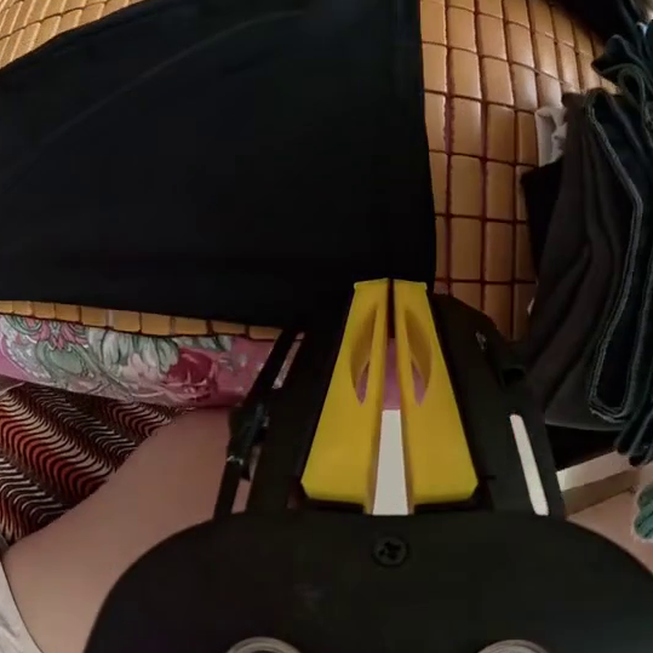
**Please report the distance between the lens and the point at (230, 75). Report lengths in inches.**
5.7 inches

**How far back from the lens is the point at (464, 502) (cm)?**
5.8 centimeters

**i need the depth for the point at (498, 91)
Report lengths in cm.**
15.1 centimeters

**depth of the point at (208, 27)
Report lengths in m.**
0.139 meters

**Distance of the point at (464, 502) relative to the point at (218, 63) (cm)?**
21.1 centimeters

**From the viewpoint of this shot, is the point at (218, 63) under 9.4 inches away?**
yep

